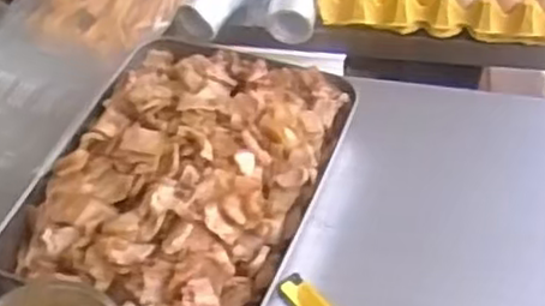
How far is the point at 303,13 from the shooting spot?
95.4cm

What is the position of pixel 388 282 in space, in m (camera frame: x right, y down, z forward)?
(0.113, 0.127, 0.787)

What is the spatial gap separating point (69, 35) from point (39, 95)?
0.268ft

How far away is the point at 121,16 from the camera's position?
3.050 feet

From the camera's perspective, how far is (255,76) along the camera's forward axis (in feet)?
2.611

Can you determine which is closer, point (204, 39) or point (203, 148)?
point (203, 148)

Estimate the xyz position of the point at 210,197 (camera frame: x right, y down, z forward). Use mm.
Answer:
(-50, 37, 684)

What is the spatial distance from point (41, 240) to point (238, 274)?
0.164 metres

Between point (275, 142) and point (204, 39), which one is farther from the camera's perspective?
point (204, 39)

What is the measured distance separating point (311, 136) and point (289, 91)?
64 millimetres

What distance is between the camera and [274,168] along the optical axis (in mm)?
725

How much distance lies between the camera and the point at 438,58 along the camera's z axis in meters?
1.247

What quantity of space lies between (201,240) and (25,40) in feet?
1.188

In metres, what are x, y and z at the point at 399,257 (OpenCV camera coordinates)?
(0.129, 0.106, 0.816)

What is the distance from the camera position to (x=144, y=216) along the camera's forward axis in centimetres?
67.3

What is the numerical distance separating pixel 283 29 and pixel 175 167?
31.8 cm

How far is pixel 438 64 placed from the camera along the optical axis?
125.3cm

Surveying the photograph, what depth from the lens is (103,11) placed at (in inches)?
36.72

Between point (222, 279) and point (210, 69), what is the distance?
22.9 centimetres

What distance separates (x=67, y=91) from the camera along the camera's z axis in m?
0.874
